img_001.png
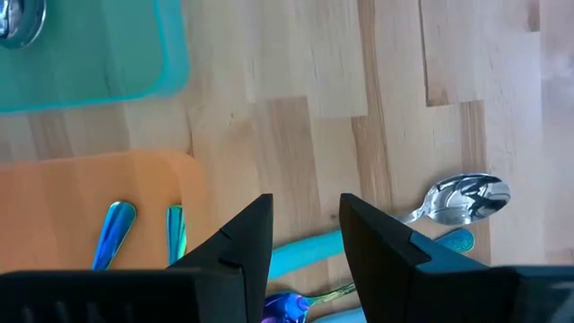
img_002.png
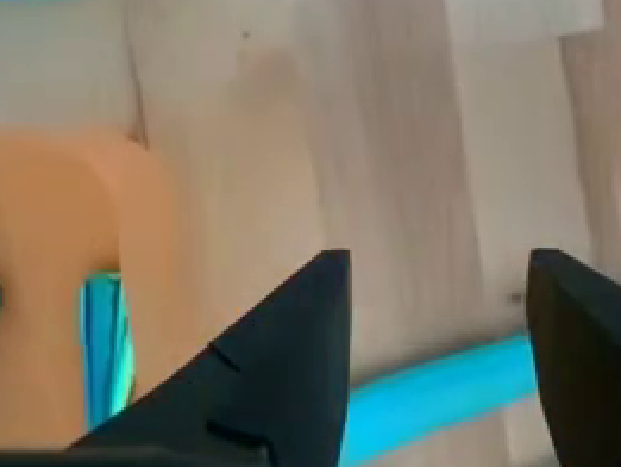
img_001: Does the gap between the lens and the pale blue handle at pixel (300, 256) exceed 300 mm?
No
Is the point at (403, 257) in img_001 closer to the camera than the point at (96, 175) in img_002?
Yes
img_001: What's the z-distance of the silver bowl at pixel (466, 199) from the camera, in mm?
211 mm
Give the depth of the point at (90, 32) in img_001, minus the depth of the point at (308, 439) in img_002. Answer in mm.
132 mm
